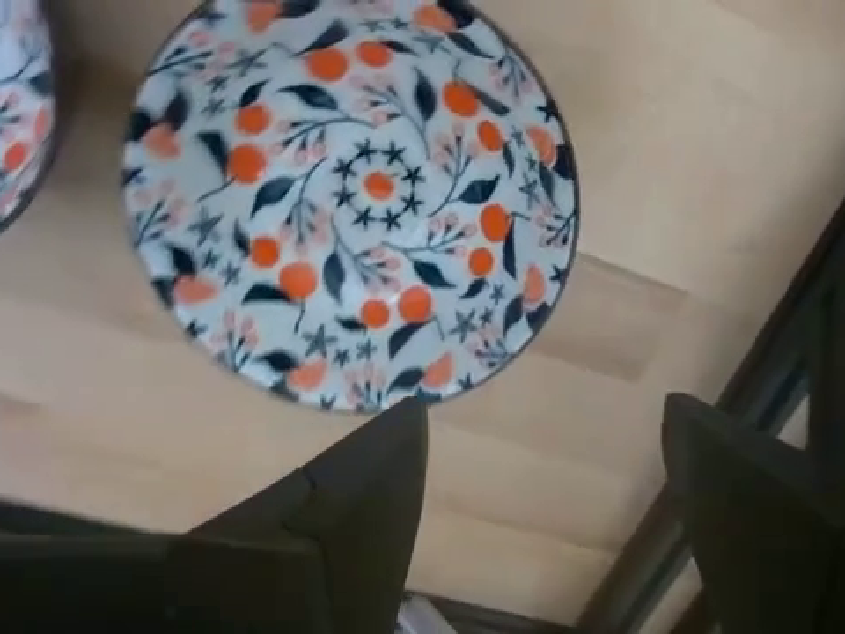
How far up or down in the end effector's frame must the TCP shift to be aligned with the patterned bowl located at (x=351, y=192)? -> 1.1 in up
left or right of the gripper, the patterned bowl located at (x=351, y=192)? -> left
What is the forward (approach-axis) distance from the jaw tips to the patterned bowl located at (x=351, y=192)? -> approx. 3.9 in
